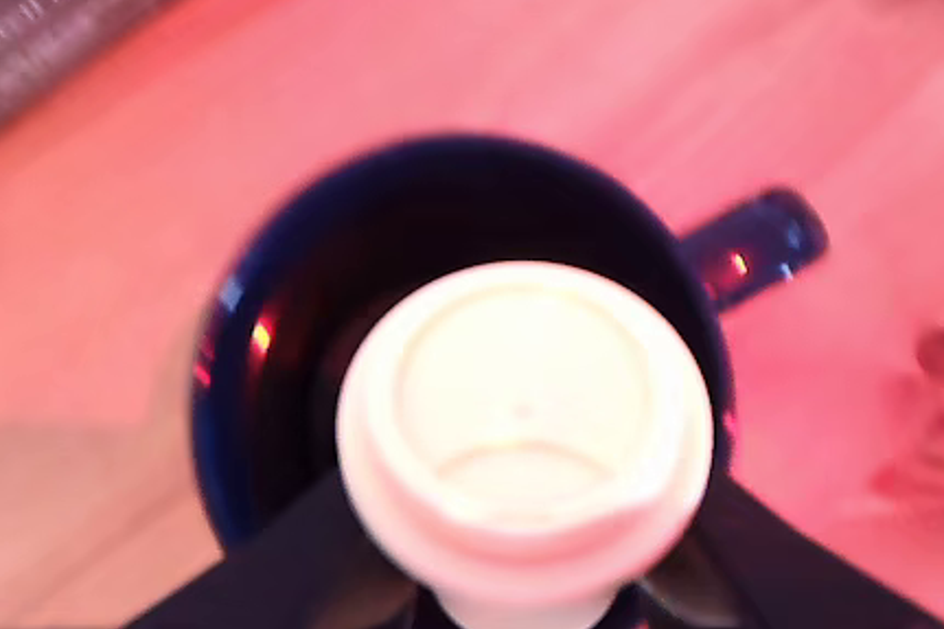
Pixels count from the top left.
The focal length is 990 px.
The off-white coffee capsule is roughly 3.5 cm across.
